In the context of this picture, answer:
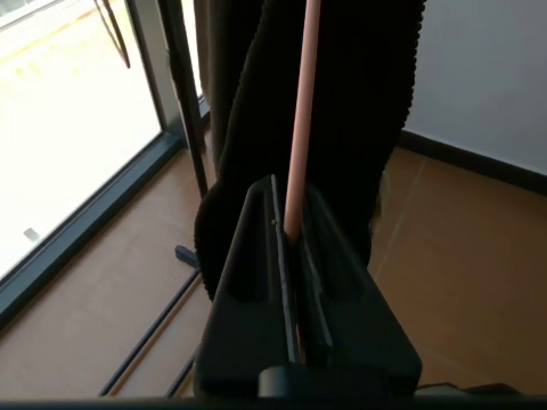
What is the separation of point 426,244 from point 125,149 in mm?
1231

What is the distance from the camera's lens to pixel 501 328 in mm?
1139

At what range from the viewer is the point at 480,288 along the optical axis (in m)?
1.213

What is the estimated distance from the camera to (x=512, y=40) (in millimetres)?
1100

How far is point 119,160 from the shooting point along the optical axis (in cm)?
152.0

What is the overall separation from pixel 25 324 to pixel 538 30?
1761 mm

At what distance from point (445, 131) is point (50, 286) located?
4.991 ft

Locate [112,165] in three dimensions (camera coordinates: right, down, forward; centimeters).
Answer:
(-66.6, -16.3, 149.9)

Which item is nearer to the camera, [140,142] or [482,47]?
[482,47]

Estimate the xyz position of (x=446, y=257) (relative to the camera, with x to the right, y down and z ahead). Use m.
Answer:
(0.584, 0.180, 1.279)

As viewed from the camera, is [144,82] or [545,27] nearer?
[545,27]

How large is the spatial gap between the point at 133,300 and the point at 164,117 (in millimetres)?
795

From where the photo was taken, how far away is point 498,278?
1.233m

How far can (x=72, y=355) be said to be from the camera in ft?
3.517

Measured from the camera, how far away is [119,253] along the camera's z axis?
1296mm

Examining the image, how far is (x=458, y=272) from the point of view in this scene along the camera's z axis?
4.085 feet

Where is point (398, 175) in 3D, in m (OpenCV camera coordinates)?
(0.495, -0.116, 1.498)

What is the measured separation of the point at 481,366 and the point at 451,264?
321 millimetres

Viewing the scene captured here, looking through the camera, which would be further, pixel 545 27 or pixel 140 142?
pixel 140 142

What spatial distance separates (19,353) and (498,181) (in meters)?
1.780

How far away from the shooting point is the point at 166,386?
1019 millimetres
